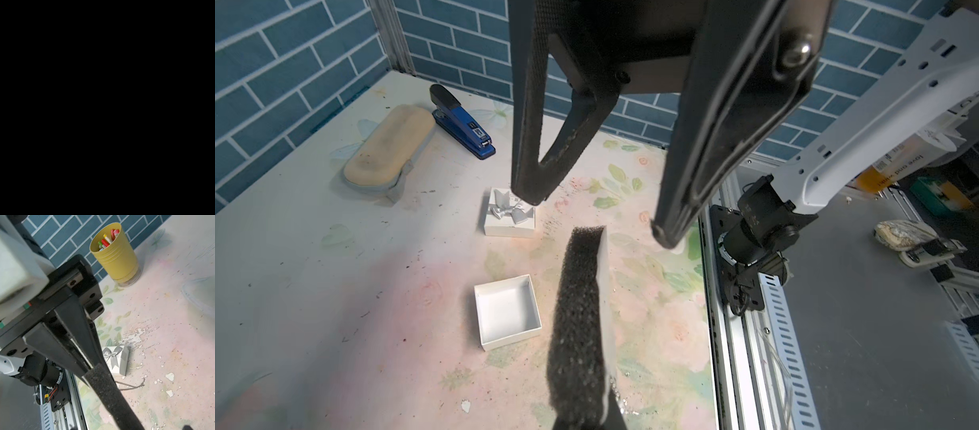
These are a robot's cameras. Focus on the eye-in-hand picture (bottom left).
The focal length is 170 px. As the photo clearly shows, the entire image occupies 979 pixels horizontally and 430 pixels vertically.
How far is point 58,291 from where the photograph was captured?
12.8 centimetres

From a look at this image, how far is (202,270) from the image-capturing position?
1.543 feet

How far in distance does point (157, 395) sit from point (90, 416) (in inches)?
7.61

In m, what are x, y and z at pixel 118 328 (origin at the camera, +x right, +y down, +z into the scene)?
(0.038, 0.020, 0.546)

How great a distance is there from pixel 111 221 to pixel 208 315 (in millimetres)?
495

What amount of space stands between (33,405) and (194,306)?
1.930 ft

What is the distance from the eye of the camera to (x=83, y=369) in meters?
0.12

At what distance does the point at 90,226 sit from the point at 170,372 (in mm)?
559

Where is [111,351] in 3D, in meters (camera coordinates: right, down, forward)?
(0.013, 0.076, 0.467)

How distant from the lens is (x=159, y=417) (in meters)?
0.35

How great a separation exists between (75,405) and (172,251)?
1.816ft

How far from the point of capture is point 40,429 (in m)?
0.53

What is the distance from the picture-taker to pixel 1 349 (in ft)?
0.42

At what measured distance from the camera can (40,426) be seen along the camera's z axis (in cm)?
53.0

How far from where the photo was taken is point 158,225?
0.74m

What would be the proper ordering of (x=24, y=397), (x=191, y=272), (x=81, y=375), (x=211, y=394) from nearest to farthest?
(x=81, y=375)
(x=211, y=394)
(x=191, y=272)
(x=24, y=397)

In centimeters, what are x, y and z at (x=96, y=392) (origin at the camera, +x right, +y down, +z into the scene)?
(-0.6, 4.0, 10.4)

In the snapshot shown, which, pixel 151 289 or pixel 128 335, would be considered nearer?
pixel 128 335

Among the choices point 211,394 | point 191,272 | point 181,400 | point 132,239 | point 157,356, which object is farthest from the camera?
point 132,239

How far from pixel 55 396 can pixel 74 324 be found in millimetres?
495

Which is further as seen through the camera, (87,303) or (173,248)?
(173,248)

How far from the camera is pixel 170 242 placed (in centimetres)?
60.5

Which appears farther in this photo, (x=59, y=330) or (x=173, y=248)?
(x=173, y=248)
